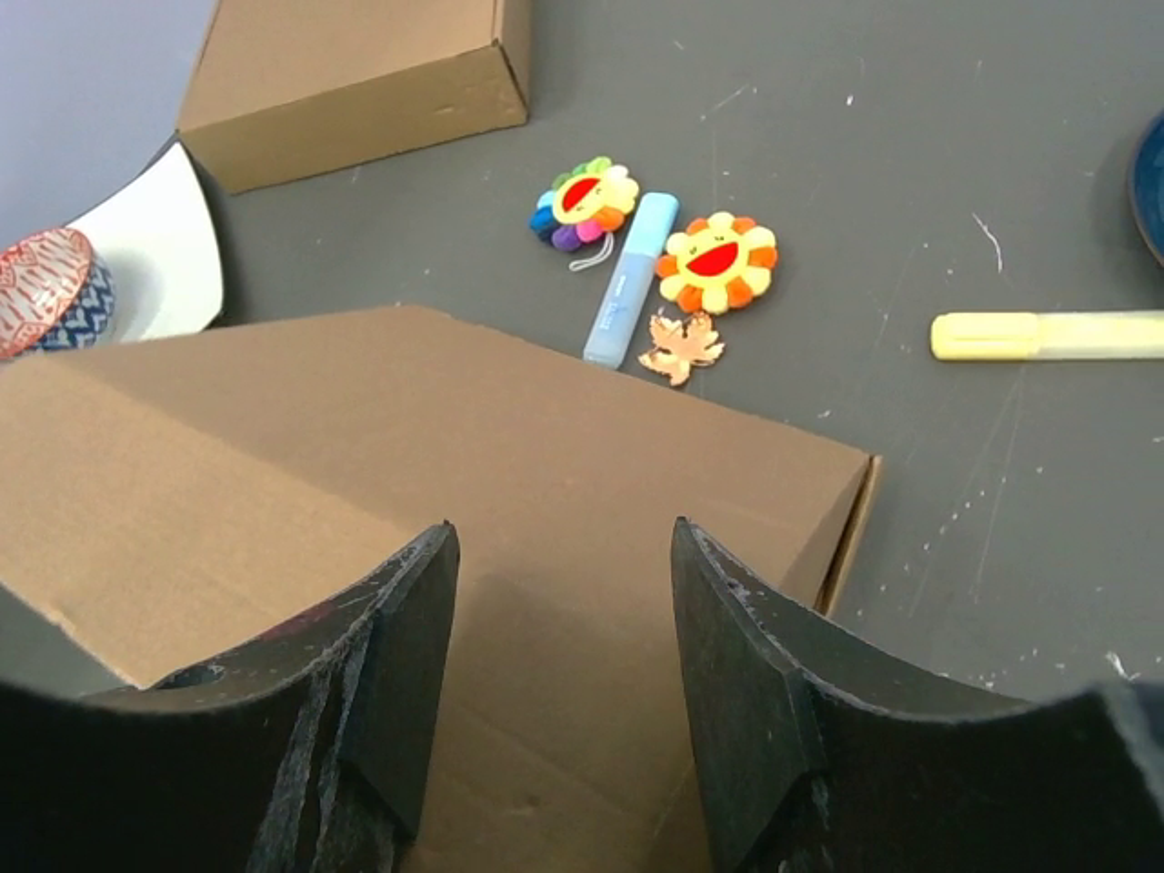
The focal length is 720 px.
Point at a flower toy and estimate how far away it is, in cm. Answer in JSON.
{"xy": [717, 264], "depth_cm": 39.7}
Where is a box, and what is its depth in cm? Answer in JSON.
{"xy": [304, 86], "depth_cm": 50.4}
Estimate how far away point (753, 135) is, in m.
0.45
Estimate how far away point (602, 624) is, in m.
0.16
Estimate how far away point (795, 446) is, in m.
0.28
